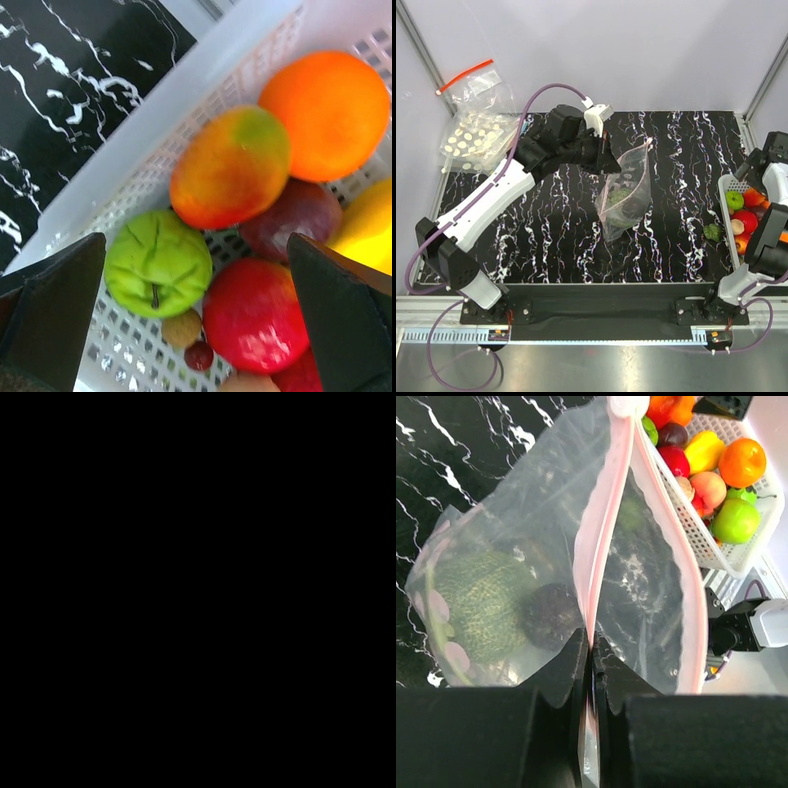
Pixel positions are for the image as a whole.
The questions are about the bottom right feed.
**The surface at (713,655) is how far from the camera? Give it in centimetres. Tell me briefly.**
Looking through the camera, the surface at (713,655) is about 53.4 centimetres away.

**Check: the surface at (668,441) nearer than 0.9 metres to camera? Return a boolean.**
true

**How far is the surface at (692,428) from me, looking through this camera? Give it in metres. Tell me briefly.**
Measured from the camera, the surface at (692,428) is 0.610 metres away.

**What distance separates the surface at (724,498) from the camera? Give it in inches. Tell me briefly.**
Looking through the camera, the surface at (724,498) is about 22.1 inches away.

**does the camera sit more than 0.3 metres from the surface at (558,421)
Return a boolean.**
true

